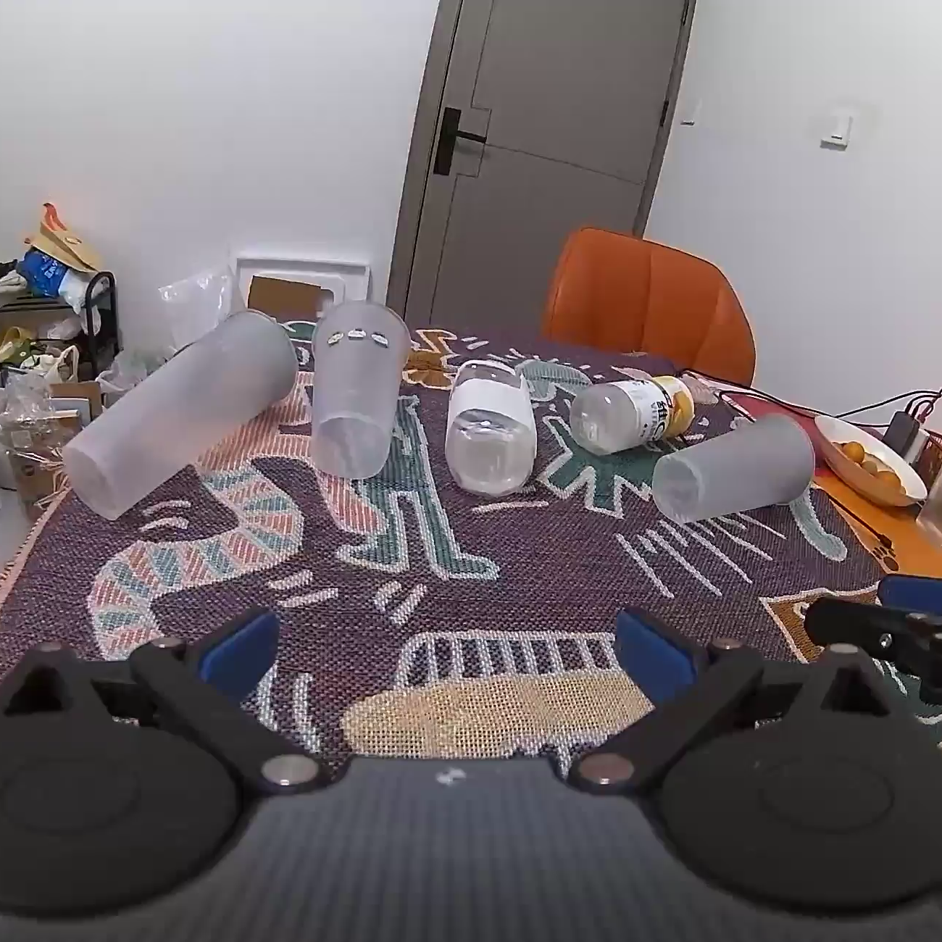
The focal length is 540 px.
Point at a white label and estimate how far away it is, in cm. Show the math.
Pixel: (493, 396)
Edges: (448, 406), (530, 404)
Apparent span = √((530 − 448)² + (406 − 404)²) = 82 px
True span ≈ 6.0 cm
Depth = focal length × true span ÷ apparent span = 540 × 6.0 ÷ 82 = 39.5 cm
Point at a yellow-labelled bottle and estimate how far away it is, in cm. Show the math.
Pixel: (636, 414)
Edges: (624, 380), (639, 446)
Apparent span = √((639 − 624)² + (446 − 380)²) = 68 px
True span ≈ 6.0 cm
Depth = focal length × true span ÷ apparent span = 540 × 6.0 ÷ 68 = 47.6 cm
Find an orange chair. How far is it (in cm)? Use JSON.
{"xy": [651, 298], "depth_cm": 96.7}
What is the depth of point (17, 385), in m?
0.996
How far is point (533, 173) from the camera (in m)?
1.600
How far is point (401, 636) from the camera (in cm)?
27.5
